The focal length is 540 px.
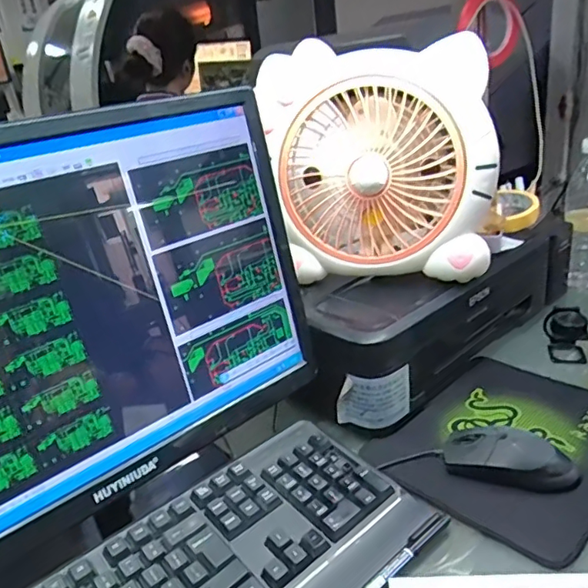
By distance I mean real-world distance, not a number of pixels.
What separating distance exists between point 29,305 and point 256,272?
0.659 feet

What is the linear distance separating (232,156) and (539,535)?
409 mm

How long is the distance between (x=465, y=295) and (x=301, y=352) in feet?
0.687

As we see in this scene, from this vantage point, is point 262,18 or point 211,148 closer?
point 211,148

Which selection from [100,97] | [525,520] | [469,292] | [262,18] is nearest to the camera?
[525,520]

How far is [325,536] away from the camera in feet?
1.409

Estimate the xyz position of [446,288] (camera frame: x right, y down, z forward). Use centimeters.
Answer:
(17.6, -0.7, 62.3)

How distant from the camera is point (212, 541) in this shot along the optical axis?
424mm

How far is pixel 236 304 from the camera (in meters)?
0.502

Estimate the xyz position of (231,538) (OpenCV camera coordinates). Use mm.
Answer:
(-50, 194, 427)

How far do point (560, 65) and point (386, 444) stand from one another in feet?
5.433

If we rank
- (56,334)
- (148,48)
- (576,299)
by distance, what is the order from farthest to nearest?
1. (148,48)
2. (576,299)
3. (56,334)

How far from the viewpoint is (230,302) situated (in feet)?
1.633

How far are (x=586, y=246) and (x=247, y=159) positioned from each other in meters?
0.646

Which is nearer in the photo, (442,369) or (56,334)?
(56,334)

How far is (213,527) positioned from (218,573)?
43mm

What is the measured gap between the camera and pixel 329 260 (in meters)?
0.622

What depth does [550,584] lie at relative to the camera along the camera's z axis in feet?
1.264

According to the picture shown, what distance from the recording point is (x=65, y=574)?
1.313ft

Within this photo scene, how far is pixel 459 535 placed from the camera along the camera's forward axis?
0.446m

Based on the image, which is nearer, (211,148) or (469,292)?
(211,148)

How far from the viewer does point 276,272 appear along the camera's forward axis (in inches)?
20.76

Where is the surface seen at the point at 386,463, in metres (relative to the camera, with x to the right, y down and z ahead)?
(0.094, 0.172, 0.546)
